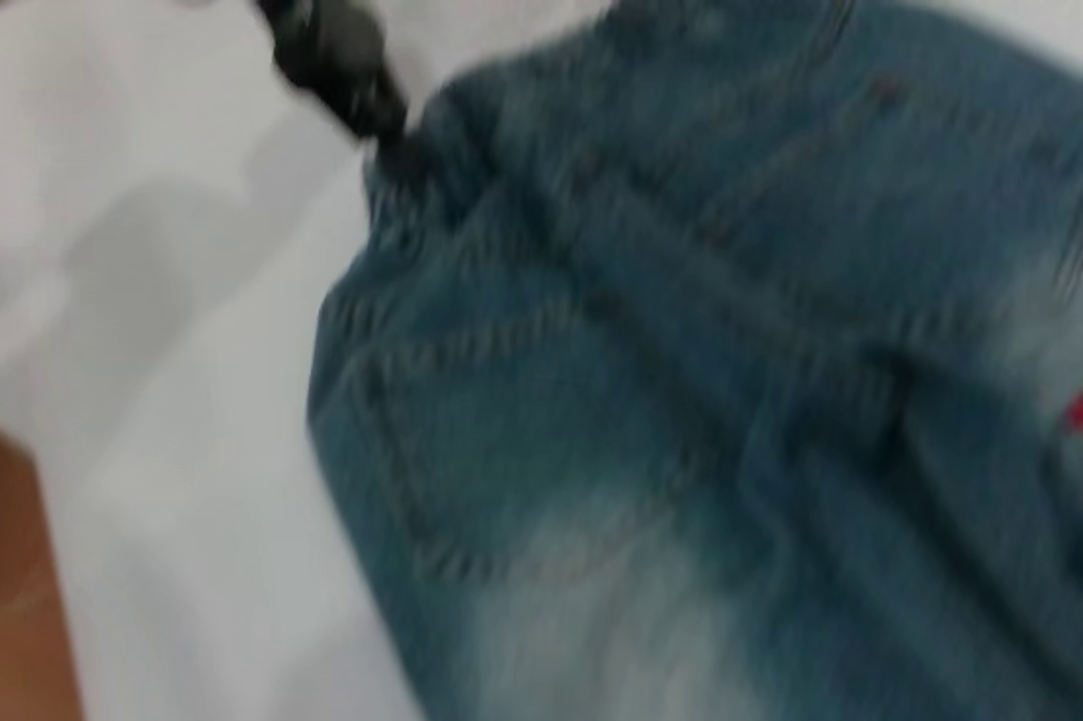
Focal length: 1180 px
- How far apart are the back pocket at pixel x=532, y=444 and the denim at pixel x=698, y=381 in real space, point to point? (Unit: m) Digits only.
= 0.067
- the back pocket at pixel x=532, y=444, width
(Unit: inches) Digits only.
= 4.7
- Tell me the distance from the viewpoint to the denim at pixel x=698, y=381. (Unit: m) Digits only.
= 0.444
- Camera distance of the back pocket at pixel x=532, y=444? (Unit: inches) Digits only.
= 17.9
